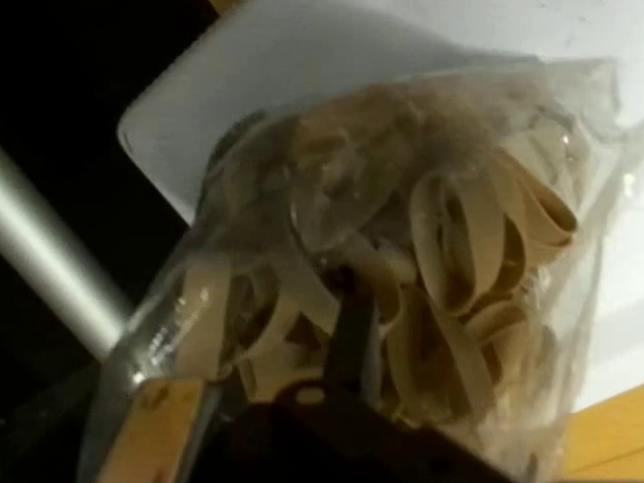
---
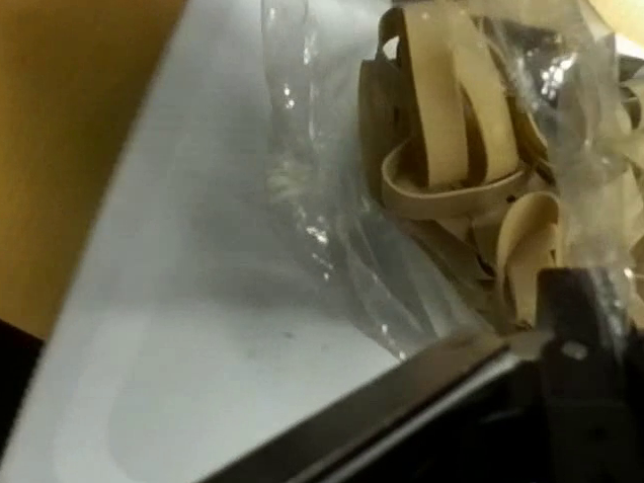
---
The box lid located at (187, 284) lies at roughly 39.4 centimetres from the camera.
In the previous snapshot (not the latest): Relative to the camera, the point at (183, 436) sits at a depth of 11.1 centimetres.
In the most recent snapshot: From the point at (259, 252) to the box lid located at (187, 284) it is 3.9 centimetres.
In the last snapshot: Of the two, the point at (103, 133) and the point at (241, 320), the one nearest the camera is the point at (241, 320).
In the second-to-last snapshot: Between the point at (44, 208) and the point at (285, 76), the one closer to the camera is the point at (285, 76).
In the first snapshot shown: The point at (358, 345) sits 13.7 centimetres from the camera.
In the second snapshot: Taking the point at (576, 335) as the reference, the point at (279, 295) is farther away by 26.3 centimetres.
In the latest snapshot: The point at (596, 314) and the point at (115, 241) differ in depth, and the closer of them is the point at (596, 314).
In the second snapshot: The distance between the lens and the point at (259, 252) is 38.9 centimetres.
